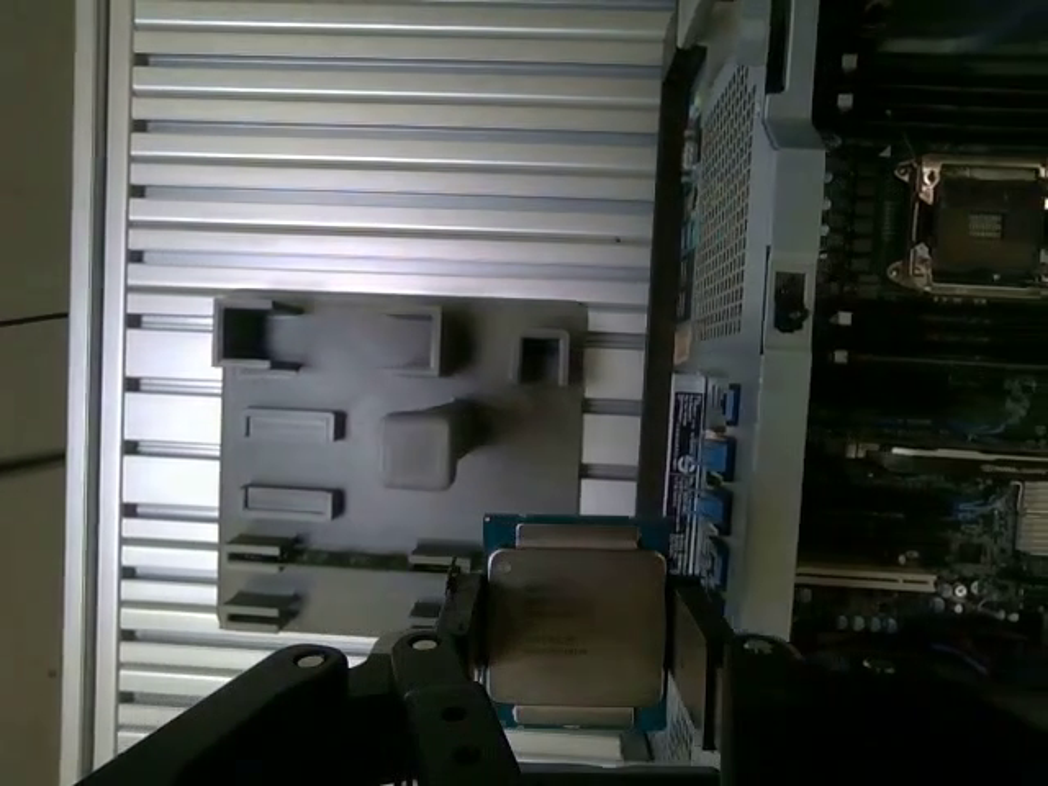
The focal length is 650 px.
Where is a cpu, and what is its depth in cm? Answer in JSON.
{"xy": [573, 631], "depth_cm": 15.6}
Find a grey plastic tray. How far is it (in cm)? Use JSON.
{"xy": [402, 465], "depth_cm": 24.9}
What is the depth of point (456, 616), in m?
0.13
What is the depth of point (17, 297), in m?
1.26
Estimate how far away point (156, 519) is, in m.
0.40
